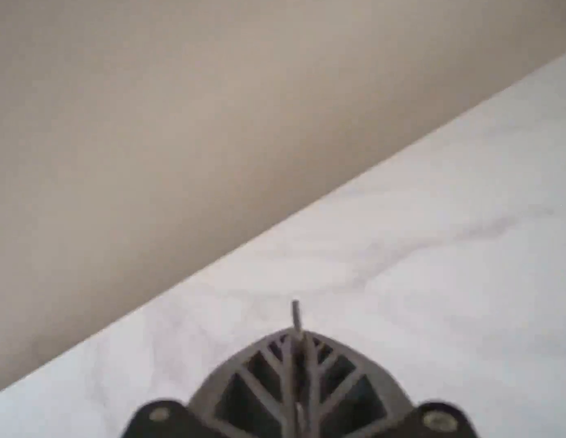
Query: Point (492, 294) is how far from the camera? Give it in centimetres.
Result: 31.8 cm
Query: When you look at this photo, can you tell me which of the two, point (345, 204) or point (455, 203), is positioned farther away from the camera that took it?
Result: point (345, 204)
Query: Which is further into the scene, point (327, 307) or point (178, 281)?
Result: point (178, 281)
